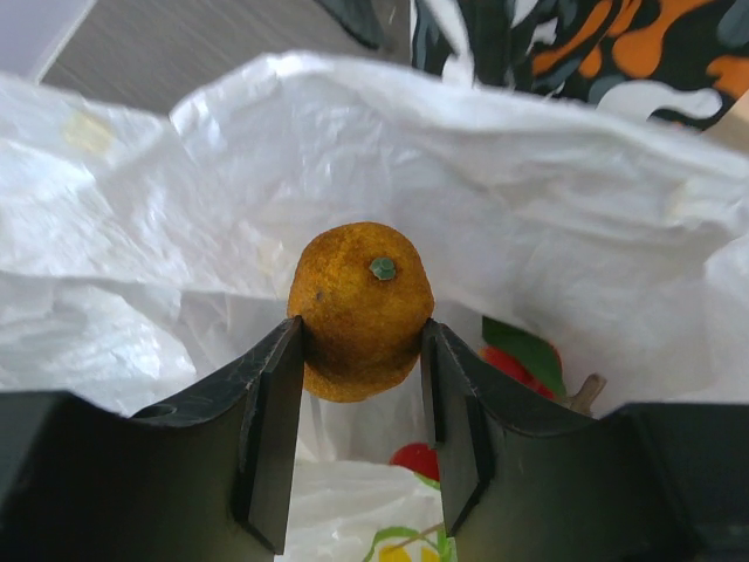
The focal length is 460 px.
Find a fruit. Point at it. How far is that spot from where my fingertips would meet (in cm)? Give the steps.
Where the fingertips would meet: pixel (367, 335), depth ≈ 14.9 cm
Fruit: pixel (363, 299), depth ≈ 13.0 cm
Ahead = object depth − fingertip depth = 13.0 − 14.9 = -1.9 cm
Right of the fingertips ≈ -0.1 cm
Down from the fingertips ≈ -1.3 cm
Total distance = √(ahead² + right² + down²) = √((-1.9)² + (-0.1)² + (-1.3)²) = 2.3 cm
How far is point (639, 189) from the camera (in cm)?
11.3
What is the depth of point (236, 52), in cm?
36.9
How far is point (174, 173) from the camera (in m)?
0.143
